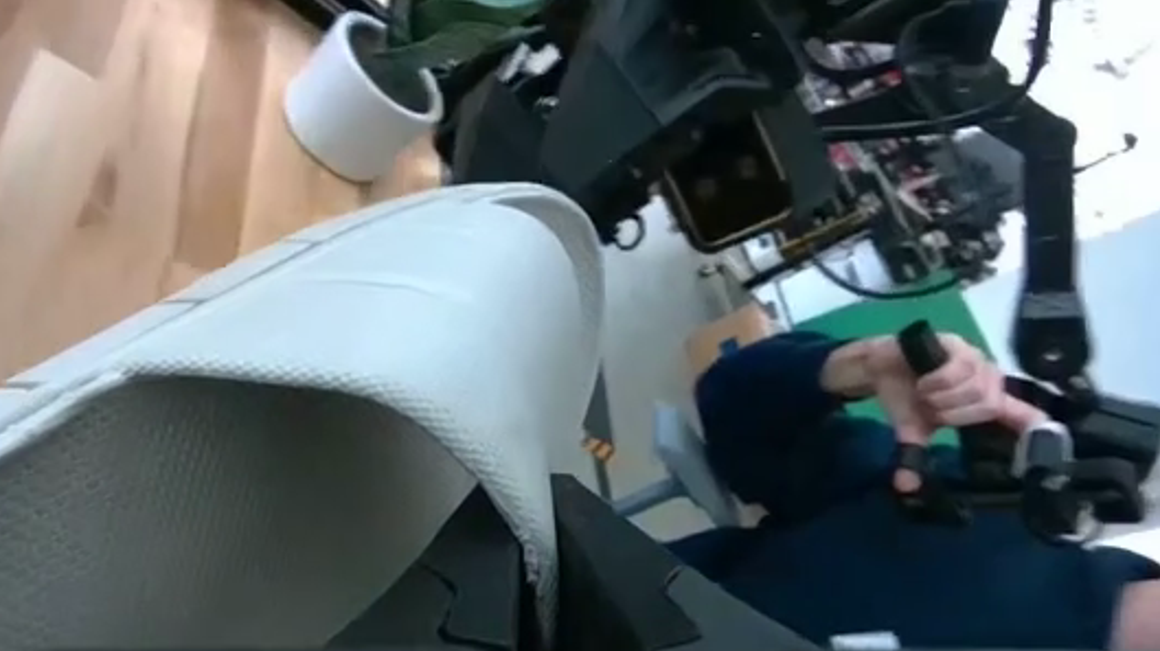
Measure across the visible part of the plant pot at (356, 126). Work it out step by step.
Physical span ≈ 9.0 cm
Edge pixels: (311, 55), (404, 148)
Span in the image = √((404 - 311)² + (148 - 55)²) = 132 px
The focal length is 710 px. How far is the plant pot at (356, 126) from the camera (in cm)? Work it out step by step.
Depth = focal length · physical span / span in the image = 710 · 9.0 / 132 = 48.4 cm
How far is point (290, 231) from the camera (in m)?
0.479
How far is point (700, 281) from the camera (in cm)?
420.5
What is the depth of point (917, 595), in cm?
78.9
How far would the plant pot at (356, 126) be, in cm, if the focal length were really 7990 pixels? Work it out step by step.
Depth = focal length · physical span / span in the image = 7990 · 9.0 / 132 = 544.8 cm
